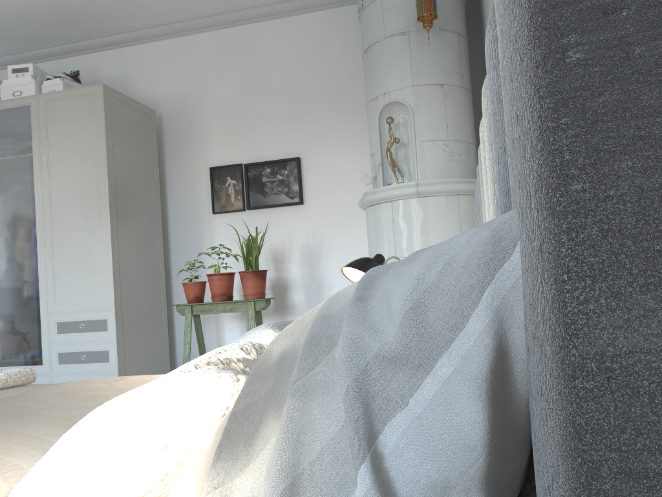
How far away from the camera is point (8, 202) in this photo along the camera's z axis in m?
5.87

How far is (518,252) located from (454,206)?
9.04ft

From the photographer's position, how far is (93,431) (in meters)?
0.77

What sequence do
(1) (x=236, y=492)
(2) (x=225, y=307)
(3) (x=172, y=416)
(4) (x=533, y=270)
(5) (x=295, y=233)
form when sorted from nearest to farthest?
1. (4) (x=533, y=270)
2. (1) (x=236, y=492)
3. (3) (x=172, y=416)
4. (2) (x=225, y=307)
5. (5) (x=295, y=233)

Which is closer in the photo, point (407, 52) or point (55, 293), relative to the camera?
point (407, 52)

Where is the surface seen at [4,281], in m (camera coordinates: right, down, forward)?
(-3.24, 0.22, 5.69)

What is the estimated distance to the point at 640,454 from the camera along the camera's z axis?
10.3 inches

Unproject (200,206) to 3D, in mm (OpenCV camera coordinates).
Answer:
(-953, -382, 4192)

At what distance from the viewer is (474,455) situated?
1.24 feet

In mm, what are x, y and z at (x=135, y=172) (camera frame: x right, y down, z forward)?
(-1312, -580, 3846)

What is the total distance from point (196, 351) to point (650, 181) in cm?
412

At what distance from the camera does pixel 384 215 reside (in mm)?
3149

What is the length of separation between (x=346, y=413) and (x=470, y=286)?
0.40ft

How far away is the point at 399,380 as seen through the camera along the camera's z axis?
0.39 m

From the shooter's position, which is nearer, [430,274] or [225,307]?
[430,274]

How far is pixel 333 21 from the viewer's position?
157 inches

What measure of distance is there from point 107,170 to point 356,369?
11.4ft

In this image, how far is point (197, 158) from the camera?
4208 mm

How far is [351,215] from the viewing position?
3925mm

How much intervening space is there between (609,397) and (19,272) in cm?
626

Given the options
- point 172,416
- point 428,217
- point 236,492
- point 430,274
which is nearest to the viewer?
point 430,274

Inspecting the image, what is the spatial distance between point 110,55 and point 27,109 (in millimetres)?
2566

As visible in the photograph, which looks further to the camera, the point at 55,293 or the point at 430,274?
the point at 55,293
